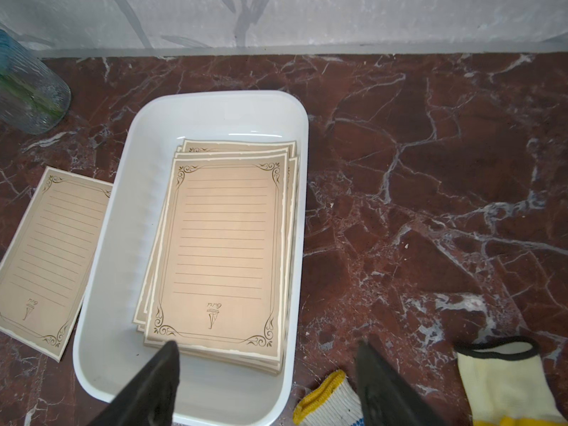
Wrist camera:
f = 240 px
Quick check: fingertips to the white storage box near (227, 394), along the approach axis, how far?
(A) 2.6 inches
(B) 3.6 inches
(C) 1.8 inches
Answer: B
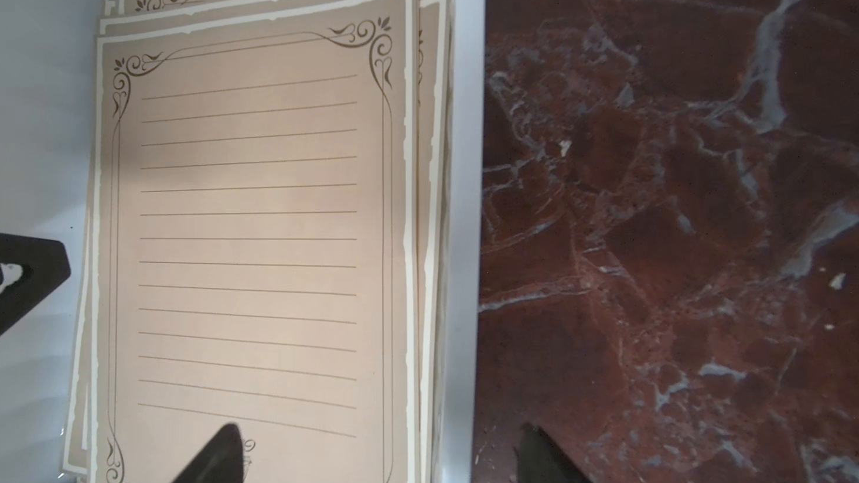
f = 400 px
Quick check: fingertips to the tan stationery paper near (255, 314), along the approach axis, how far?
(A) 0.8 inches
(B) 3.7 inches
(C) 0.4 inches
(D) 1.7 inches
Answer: B
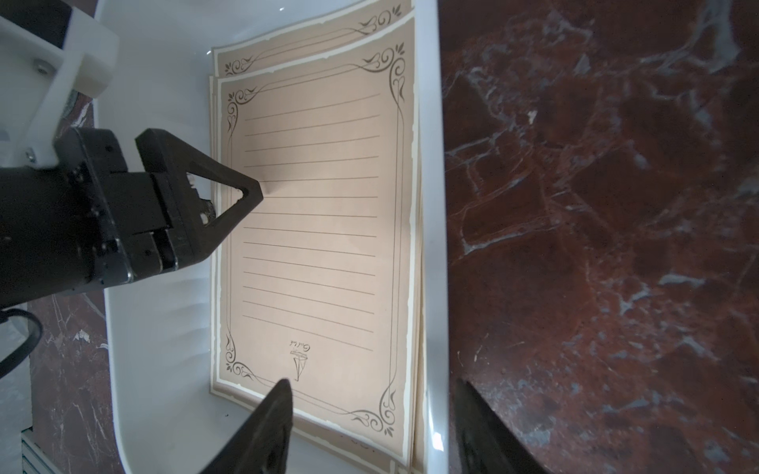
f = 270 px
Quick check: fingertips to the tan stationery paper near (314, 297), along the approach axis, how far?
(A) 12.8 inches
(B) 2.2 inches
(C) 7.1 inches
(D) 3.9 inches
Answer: D
